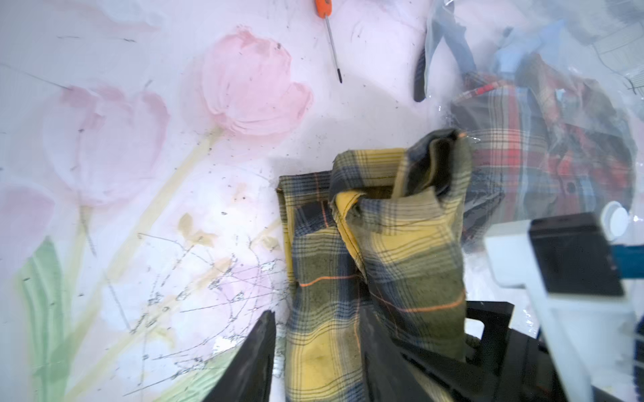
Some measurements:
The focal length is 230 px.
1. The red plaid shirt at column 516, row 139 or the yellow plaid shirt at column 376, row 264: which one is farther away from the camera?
the red plaid shirt
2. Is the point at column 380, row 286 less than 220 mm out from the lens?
yes
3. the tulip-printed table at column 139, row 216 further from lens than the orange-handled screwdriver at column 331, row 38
no
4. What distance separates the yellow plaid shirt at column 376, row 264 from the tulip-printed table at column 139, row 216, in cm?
20.2 cm
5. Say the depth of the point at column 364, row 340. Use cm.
8.6 cm
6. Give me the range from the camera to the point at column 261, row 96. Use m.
0.238 m
